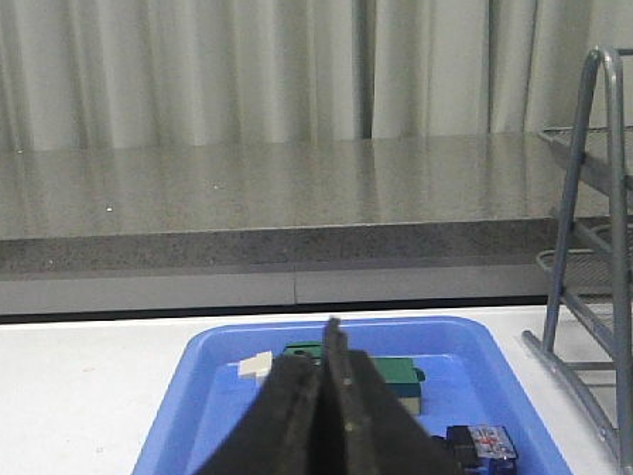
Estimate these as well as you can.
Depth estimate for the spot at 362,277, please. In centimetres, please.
73.2 cm
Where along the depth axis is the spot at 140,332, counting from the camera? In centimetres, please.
70.9 cm
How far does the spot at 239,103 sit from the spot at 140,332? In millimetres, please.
644 mm
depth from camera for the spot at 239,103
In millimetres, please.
1255 mm
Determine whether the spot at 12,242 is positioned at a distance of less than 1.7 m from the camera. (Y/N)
Y
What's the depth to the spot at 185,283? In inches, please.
29.0 in
